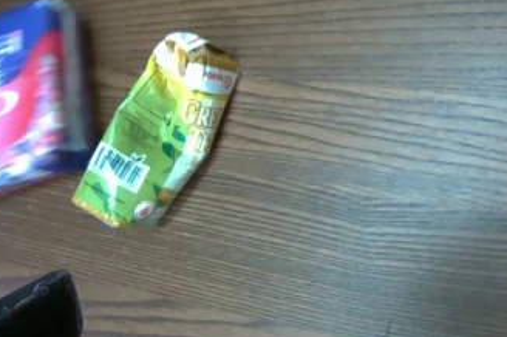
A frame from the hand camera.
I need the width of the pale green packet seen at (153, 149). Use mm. 64 millimetres
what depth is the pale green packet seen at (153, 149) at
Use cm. 33.2 centimetres
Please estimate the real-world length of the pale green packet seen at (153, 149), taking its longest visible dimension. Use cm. 13.2 centimetres
